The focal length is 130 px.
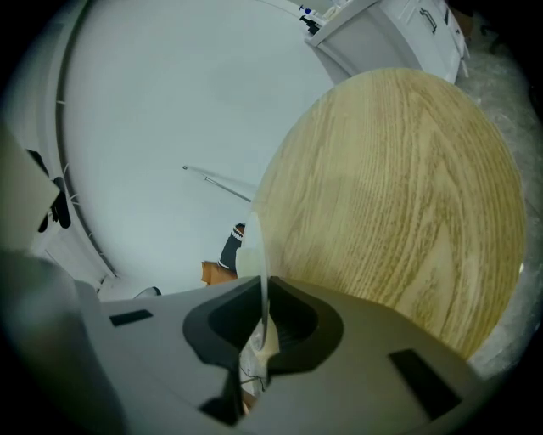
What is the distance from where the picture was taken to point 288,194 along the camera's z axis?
259 millimetres

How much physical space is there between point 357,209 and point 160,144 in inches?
40.38

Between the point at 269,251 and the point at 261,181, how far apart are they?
1.094 feet

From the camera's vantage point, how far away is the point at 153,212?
90.3 centimetres

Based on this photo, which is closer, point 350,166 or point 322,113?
point 350,166

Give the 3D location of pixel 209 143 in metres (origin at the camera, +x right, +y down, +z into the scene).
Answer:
(-0.363, -0.427, 0.664)

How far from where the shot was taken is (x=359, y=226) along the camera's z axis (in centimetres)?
10.9

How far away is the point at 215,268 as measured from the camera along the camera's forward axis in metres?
1.347

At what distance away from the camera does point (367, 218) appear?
0.103 metres

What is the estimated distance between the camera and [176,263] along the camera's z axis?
4.598 ft

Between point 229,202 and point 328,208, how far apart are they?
0.886 m

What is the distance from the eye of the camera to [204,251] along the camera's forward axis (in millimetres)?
1282

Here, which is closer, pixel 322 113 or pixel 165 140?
pixel 322 113

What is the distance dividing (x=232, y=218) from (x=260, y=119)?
75.6 centimetres

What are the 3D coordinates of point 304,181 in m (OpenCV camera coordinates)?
(0.059, -0.060, 0.222)

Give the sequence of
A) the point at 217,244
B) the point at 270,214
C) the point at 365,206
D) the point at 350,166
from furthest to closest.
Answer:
the point at 217,244
the point at 270,214
the point at 350,166
the point at 365,206

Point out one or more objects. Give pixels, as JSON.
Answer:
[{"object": "table", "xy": [399, 187]}, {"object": "plate", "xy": [260, 247]}]

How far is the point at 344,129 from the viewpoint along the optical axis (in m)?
0.157
